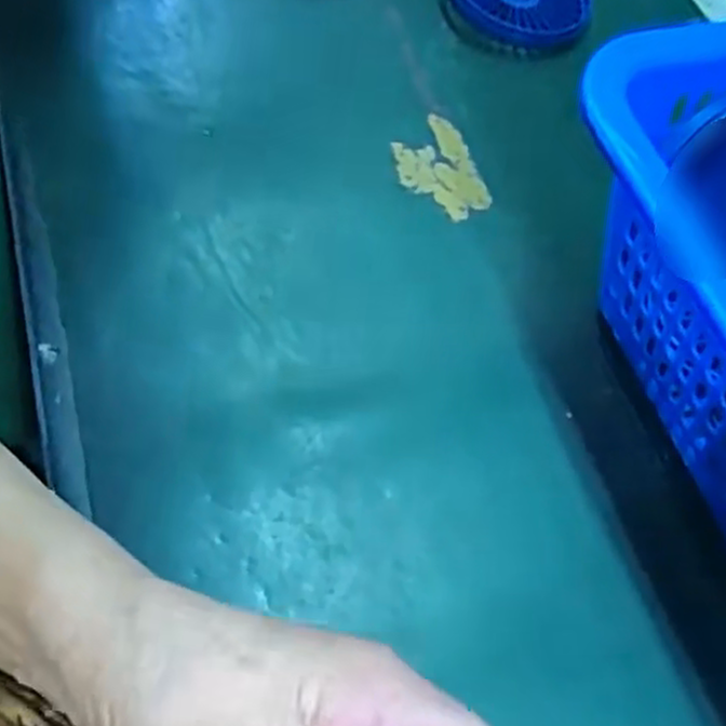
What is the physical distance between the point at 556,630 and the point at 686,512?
0.09 metres

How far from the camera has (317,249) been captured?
0.40 metres

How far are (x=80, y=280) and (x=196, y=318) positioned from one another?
5.6 centimetres

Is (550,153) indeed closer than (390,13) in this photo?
Yes

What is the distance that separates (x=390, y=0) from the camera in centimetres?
51.2

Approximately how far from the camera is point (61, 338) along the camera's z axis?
1.162 feet

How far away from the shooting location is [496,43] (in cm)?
48.7

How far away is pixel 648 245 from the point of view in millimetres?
313

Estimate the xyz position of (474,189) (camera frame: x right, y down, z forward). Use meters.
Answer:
(0.057, -0.088, 0.424)

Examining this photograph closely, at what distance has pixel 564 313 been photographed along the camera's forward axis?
0.38 m

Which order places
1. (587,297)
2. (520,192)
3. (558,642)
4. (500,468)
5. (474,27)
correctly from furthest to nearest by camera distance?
(474,27) > (520,192) > (587,297) > (500,468) > (558,642)

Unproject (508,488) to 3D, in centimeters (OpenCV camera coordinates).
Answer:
(5.9, 5.1, 33.2)

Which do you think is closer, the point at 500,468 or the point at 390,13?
the point at 500,468

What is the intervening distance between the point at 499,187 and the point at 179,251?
0.541 ft

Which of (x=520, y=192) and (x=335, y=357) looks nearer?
(x=335, y=357)

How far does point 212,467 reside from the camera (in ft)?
1.07

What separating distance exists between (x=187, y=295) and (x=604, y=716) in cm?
24.3

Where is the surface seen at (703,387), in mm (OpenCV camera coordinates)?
(127, 9, 307)

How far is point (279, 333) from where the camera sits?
370 millimetres

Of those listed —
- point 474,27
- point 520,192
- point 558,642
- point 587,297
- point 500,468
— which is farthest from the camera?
point 474,27

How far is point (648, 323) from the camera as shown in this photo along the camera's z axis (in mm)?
336

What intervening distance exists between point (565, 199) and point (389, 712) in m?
0.29

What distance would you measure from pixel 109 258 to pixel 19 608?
0.647 ft
